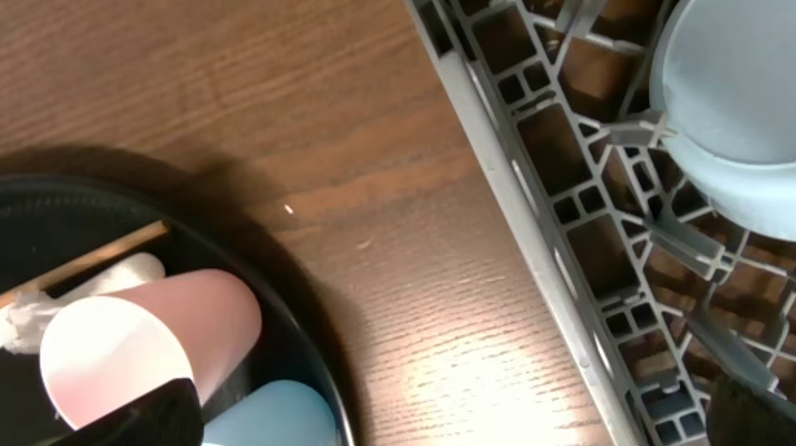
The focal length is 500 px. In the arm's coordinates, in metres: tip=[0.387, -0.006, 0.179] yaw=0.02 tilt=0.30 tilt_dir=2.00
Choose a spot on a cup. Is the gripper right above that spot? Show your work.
Cup: pixel (164, 331)
Where the gripper would land: (496, 246)
Offset right in the picture ≈ -0.138 m
Offset up in the picture ≈ -0.024 m
Picture right, in the arm's axes = (cos(yaw), sin(yaw)) = (cos(0.02), sin(0.02)) = (1.000, 0.020)
Picture up, in the arm's axes = (-sin(yaw), cos(yaw)) = (-0.020, 1.000)
Move = offset right × picture right + offset up × picture up = -0.138 × (1.000, 0.020) + (-0.024) × (-0.020, 1.000) = (-0.138, -0.027) m
Goal = tip + move = (0.387, -0.006) + (-0.138, -0.027) = (0.249, -0.033) m
Distance to move = √((-0.138)² + (-0.027)²) = 0.141 m
Lined up (within 0.02 m)? 0.141 ≥ 0.02, so no
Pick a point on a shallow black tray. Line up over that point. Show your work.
Shallow black tray: pixel (40, 219)
Where the gripper would land: (496, 246)
Offset right in the picture ≈ -0.280 m
Offset up in the picture ≈ 0.011 m
Picture right, in the arm's axes = (cos(yaw), sin(yaw)) = (cos(0.02), sin(0.02)) = (1.000, 0.020)
Picture up, in the arm's axes = (-sin(yaw), cos(yaw)) = (-0.020, 1.000)
Move = offset right × picture right + offset up × picture up = -0.280 × (1.000, 0.020) + 0.011 × (-0.020, 1.000) = (-0.280, 0.005) m
Goal = tip + move = (0.387, -0.006) + (-0.280, 0.005) = (0.107, -0.001) m
Distance to move = √((-0.280)² + 0.005²) = 0.280 m
Lined up to begin with (within 0.02 m)? 0.280 ≥ 0.02, so no
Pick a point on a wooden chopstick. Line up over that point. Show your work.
Wooden chopstick: pixel (156, 229)
Where the gripper would land: (496, 246)
Offset right in the picture ≈ -0.196 m
Offset up in the picture ≈ 0.008 m
Picture right, in the arm's axes = (cos(yaw), sin(yaw)) = (cos(0.02), sin(0.02)) = (1.000, 0.020)
Picture up, in the arm's axes = (-sin(yaw), cos(yaw)) = (-0.020, 1.000)
Move = offset right × picture right + offset up × picture up = -0.196 × (1.000, 0.020) + 0.008 × (-0.020, 1.000) = (-0.196, 0.004) m
Goal = tip + move = (0.387, -0.006) + (-0.196, 0.004) = (0.191, -0.002) m
Distance to move = √((-0.196)² + 0.004²) = 0.196 m
Lined up to begin with (within 0.02 m)? 0.196 ≥ 0.02, so no
